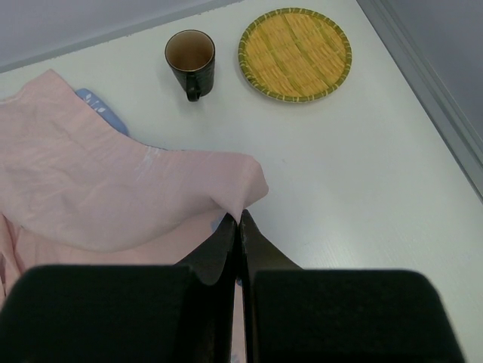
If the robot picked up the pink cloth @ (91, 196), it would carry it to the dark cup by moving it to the right in the frame.
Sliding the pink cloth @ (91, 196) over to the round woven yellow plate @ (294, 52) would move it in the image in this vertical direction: up.
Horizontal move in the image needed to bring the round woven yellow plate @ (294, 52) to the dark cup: left.
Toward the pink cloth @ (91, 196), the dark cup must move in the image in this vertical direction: down.
